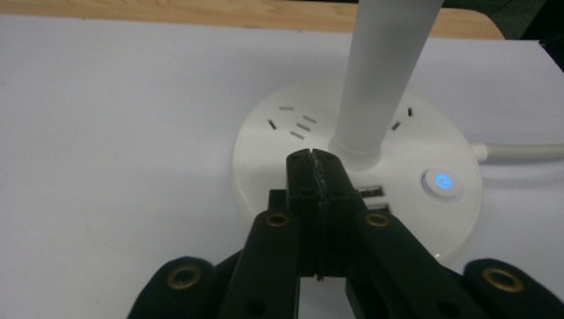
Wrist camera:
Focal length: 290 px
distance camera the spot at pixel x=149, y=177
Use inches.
Roughly 6.5 in from the viewpoint.
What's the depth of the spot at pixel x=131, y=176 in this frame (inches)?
Around 6.5 in.
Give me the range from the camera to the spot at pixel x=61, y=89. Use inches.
Its depth is about 8.3 in.
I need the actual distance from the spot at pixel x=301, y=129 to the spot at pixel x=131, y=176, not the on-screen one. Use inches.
Estimated: 4.0 in.
